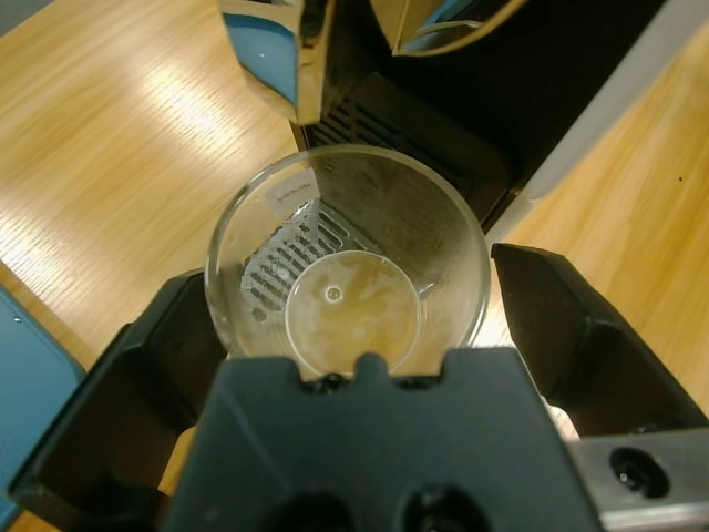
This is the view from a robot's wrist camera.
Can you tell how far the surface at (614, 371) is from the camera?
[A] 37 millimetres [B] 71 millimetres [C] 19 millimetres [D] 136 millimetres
B
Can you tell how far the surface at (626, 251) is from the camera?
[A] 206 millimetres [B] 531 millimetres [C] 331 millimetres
A
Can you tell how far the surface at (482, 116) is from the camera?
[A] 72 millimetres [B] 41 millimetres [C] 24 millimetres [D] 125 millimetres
A
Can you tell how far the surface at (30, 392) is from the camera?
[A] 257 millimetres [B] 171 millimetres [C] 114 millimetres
B
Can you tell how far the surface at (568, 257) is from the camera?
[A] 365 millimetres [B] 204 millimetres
B
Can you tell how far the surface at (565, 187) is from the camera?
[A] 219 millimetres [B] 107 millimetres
A
